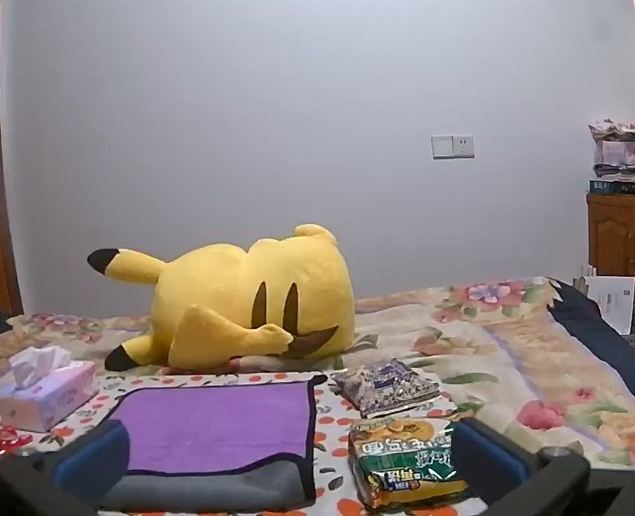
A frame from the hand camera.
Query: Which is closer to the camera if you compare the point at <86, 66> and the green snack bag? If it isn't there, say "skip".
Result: The green snack bag.
